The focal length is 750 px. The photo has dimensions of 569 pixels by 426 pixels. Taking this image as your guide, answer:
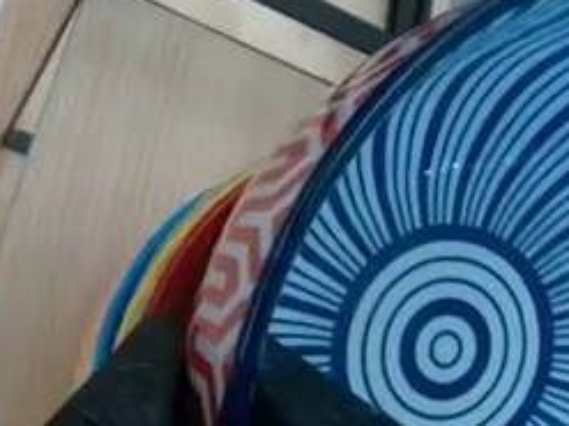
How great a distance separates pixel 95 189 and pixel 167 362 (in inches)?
5.33

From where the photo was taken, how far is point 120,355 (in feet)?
0.287

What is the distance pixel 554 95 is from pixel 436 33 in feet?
0.155

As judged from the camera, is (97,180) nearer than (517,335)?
No

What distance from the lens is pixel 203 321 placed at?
9.5cm

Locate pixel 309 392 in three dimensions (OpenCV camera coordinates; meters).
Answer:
(0.002, 0.019, 0.081)

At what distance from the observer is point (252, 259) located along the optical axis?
93mm

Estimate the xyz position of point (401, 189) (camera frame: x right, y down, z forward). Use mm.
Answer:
(20, -4, 140)

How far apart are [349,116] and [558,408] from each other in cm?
9.5

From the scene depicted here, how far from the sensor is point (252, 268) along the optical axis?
0.092 metres

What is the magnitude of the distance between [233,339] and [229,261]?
0.045 ft

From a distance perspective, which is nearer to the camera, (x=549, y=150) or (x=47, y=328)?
(x=549, y=150)

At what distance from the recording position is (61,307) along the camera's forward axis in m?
0.198

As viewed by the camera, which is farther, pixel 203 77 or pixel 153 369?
pixel 203 77

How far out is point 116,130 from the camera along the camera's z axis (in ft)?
0.726

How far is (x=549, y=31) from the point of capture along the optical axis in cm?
13.6

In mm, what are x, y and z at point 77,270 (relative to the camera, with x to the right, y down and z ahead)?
(-59, 16, 204)

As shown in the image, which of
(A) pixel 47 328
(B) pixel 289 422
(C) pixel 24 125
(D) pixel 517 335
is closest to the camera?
(B) pixel 289 422

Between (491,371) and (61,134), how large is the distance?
0.131m

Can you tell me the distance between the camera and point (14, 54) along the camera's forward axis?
369 mm

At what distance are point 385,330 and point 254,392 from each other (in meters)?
0.067

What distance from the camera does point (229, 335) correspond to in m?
0.089

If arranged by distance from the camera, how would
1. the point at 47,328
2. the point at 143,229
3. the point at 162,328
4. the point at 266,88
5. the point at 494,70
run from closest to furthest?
the point at 162,328 < the point at 494,70 < the point at 47,328 < the point at 143,229 < the point at 266,88
